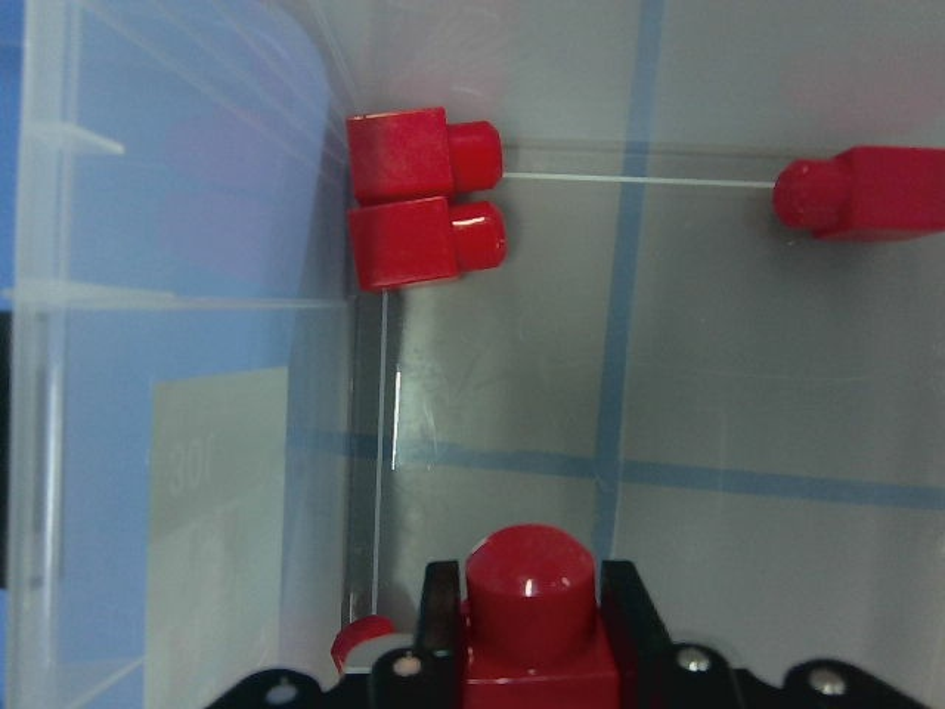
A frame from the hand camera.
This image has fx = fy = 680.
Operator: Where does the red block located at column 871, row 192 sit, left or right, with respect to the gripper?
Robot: right
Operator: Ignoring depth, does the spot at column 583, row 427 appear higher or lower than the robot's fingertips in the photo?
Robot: higher
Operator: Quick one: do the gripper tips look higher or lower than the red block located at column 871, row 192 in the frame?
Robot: lower
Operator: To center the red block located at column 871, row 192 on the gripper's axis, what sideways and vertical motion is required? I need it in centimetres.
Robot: right by 13.3 cm, up by 10.7 cm
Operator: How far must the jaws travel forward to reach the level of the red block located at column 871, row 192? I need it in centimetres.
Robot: 10.6 cm
